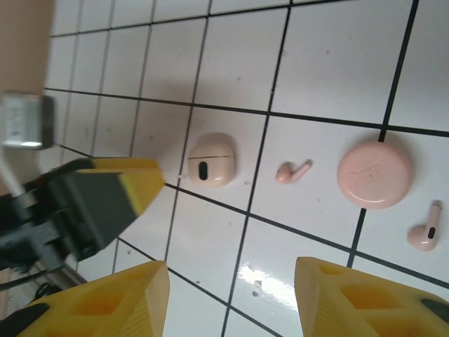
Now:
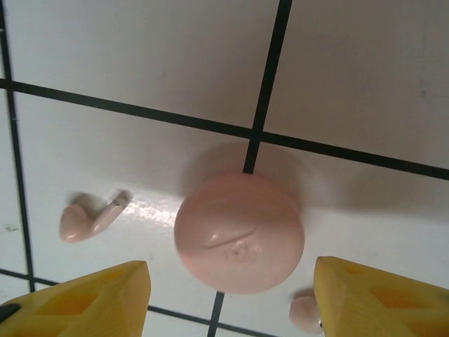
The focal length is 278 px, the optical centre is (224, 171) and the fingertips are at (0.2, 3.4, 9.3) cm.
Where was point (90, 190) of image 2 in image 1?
[292, 160]
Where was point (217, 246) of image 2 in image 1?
[359, 172]
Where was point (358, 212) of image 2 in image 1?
out of view
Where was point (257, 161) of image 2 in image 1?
[386, 137]
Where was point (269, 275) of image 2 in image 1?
[390, 191]
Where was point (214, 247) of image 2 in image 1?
[358, 173]
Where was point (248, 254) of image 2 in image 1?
[377, 176]
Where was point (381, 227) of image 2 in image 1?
out of view
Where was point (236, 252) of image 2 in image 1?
[370, 175]
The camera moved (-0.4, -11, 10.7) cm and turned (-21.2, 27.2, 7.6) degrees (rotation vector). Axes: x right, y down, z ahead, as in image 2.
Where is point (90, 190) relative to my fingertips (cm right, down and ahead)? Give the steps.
In image 1: (292, 160)
Lens distortion: small
With the camera's turn undone = (292, 160) rotated by (21.2, -27.2, -7.6) degrees = (146, 48)
Disparity in y = 48 - 190 = -142 px
Pixels from centre = 48 - 171 = -123 px
Depth = (focal length * move down - pixels from centre * move ahead) / disparity = (278 * (-11) - (-123) * 10.7) / (-142) = (-3058 - (-1316.1)) / (-142) = -1741.9 / (-142) = 12.3 cm
Right of the camera = (x - centre x) * depth / focal length = (90 - 224) * 12.3 / 278 = -5.9 cm
Down from the camera = (y - centre y) * depth / focal length = (190 - 171) * 12.3 / 278 = 0.8 cm
From the fingertips = (right, down, depth) - fingertips = (-5.9, 0.8, 12.3) - (0.2, 3.4, 9.3) = (-6.1, -2.6, 3.0) cm
Between the fingers? no
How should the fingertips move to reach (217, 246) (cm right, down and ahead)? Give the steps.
In image 1: (359, 172)
Lens distortion: small
With the camera's turn undone = (359, 172) rotated by (21.2, -27.2, -7.6) degrees = (213, 59)
Disparity in y = 59 - 246 = -187 px
Pixels from centre = 59 - 171 = -112 px
Depth = (focal length * move down - pixels from centre * move ahead) / disparity = (278 * (-11) - (-112) * 10.7) / (-187) = (-3058 - (-1198.4)) / (-187) = -1859.6 / (-187) = 9.9 cm
Right of the camera = (x - centre x) * depth / focal length = (217 - 224) * 9.9 / 278 = -0.2 cm
Down from the camera = (y - centre y) * depth / focal length = (246 - 171) * 9.9 / 278 = 2.7 cm
From the fingertips = (right, down, depth) - fingertips = (-0.2, 2.7, 9.9) - (0.2, 3.4, 9.3) = (-0.4, -0.7, 0.6) cm
Between the fingers? maybe
